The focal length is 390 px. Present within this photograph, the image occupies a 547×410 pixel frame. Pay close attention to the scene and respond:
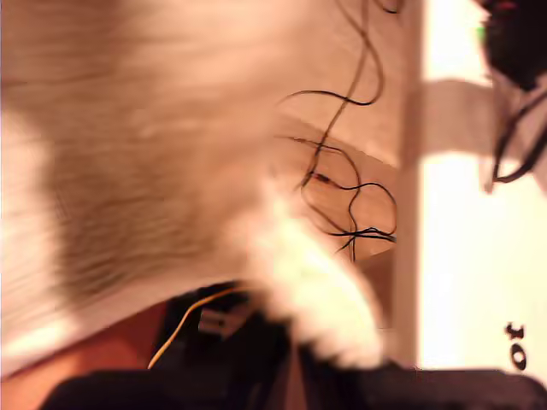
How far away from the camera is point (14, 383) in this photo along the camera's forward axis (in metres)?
0.120

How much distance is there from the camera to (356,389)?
5.6 centimetres

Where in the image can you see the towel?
[155, 171]

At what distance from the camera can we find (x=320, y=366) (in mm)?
84

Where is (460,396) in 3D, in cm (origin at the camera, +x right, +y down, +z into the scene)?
(2.4, 2.5, 5.2)

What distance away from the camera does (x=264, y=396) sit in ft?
0.265

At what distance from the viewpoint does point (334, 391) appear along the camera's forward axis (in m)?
0.072

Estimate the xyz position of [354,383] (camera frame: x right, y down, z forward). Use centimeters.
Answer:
(1.0, 2.5, 5.7)

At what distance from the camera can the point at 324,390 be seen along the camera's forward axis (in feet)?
0.268

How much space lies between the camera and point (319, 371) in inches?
3.35

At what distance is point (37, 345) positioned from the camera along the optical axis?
0.408 ft
